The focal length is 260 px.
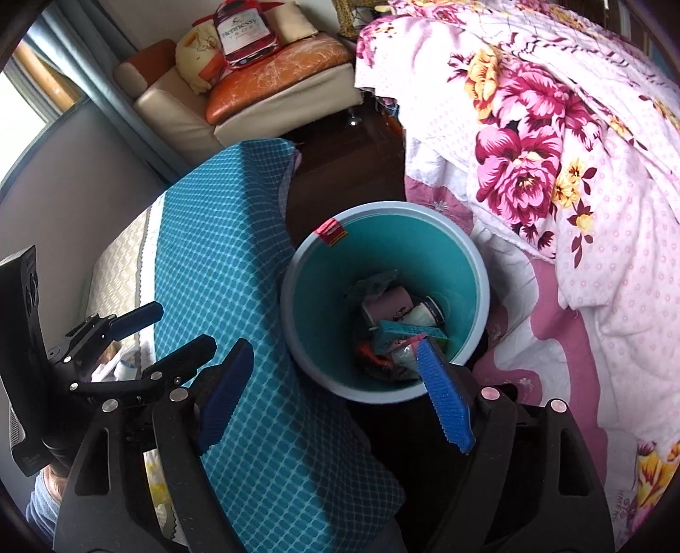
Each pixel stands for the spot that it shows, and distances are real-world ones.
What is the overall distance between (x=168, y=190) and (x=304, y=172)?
73.2 centimetres

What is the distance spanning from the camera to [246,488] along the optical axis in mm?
173

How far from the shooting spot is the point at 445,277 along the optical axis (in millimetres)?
358

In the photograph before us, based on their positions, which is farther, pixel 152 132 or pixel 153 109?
pixel 152 132

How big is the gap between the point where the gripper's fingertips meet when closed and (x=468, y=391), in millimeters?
71

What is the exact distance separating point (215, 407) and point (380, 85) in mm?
596

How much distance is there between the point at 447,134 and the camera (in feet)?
1.01

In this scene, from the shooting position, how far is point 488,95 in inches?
7.41

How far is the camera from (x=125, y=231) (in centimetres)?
45.6

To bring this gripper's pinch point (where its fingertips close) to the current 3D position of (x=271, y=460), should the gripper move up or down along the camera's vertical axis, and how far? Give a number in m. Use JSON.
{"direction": "down", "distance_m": 0.125}

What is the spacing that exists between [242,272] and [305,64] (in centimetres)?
94.6

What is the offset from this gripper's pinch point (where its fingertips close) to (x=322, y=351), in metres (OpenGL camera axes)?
(-0.017, -0.060, -0.189)

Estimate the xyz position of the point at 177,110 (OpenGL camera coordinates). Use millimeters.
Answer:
(-620, 642, -740)

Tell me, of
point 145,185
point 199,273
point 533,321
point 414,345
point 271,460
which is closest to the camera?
point 271,460

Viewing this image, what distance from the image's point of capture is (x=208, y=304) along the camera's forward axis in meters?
0.27

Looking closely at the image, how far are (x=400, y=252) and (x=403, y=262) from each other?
30mm

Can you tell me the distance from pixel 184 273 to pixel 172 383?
241mm

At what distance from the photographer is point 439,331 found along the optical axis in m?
0.42

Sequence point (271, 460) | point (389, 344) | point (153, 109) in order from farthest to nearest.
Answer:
point (153, 109)
point (389, 344)
point (271, 460)

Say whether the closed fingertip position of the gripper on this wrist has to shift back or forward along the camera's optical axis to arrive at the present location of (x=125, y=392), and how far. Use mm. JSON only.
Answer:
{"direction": "back", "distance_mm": 43}

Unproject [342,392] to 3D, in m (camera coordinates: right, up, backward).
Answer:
(0.007, -0.114, -0.236)

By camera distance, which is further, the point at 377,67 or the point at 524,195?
the point at 377,67

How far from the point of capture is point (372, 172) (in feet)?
3.18

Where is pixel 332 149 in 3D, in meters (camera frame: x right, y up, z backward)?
(-0.010, 0.561, -1.089)

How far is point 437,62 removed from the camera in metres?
0.26

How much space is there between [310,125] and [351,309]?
110.1cm

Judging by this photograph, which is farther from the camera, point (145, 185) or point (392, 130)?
point (145, 185)
